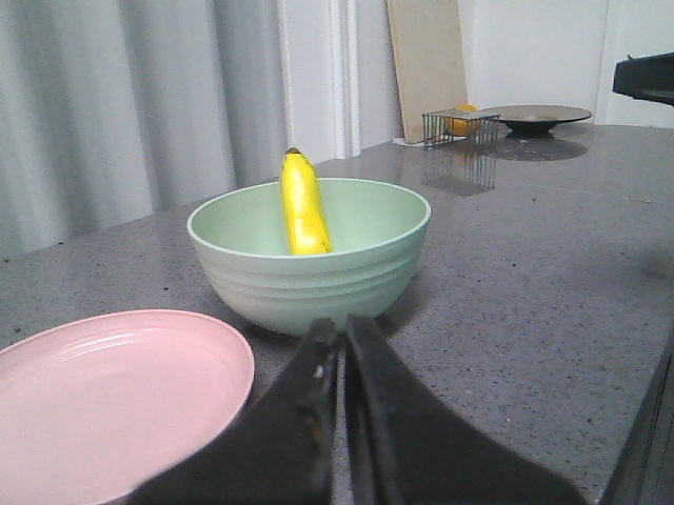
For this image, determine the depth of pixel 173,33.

Somewhere near 28.8 inches.

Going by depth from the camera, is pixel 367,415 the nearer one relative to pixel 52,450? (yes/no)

yes

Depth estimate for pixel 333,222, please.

Roughly 20.2 inches from the viewpoint.

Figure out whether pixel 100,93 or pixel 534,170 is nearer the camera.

The closer one is pixel 100,93.

